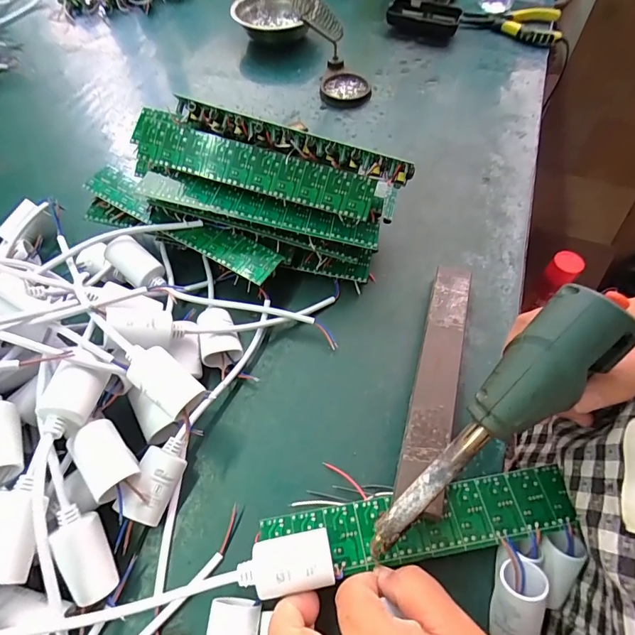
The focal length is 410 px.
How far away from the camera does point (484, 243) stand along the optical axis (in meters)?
0.40

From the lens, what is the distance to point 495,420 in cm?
20.9

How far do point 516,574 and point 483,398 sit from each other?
4.61 inches

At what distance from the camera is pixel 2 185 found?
1.602ft

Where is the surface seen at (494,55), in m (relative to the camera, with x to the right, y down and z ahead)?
(0.234, -0.345, 0.542)

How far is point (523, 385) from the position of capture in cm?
20.5

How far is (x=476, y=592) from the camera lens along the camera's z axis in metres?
0.25

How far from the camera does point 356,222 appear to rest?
352mm

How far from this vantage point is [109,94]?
56.7 centimetres

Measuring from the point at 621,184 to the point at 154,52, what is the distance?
957 mm

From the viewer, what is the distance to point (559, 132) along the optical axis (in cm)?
82.9

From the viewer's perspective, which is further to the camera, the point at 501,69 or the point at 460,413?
the point at 501,69

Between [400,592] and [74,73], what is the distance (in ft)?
2.30

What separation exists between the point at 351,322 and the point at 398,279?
6.3 centimetres

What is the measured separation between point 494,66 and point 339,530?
1.904ft

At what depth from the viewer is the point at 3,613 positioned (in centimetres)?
22.4

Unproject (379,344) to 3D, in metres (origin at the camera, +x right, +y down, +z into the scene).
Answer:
(0.053, 0.023, 0.351)

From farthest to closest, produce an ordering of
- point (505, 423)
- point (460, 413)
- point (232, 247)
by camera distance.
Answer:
point (232, 247) → point (460, 413) → point (505, 423)

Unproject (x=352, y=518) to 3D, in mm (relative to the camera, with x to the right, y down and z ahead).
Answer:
(23, 130, 266)

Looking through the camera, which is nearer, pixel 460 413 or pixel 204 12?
pixel 460 413

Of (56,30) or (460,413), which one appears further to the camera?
(56,30)

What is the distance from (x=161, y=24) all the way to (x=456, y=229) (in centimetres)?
61.9

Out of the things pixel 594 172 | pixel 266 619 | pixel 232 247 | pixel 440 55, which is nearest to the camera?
pixel 266 619
